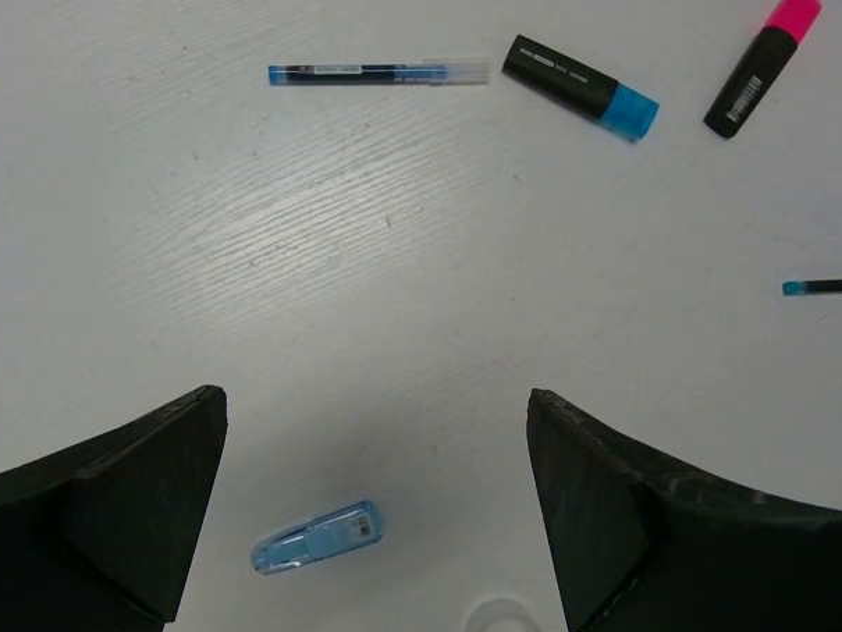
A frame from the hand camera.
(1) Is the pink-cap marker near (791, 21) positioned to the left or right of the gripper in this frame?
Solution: It's right for the pink-cap marker near (791, 21).
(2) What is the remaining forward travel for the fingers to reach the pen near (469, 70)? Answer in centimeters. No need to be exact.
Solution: 28 centimeters ahead.
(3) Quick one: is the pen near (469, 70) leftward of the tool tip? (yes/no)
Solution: no
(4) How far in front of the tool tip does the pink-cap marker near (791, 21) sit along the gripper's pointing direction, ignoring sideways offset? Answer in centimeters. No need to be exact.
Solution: Roughly 32 centimeters.
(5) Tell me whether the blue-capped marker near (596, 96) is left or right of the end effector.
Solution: Right for the blue-capped marker near (596, 96).
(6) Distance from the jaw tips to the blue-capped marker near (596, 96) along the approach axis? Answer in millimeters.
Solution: That'd be 264 millimeters.
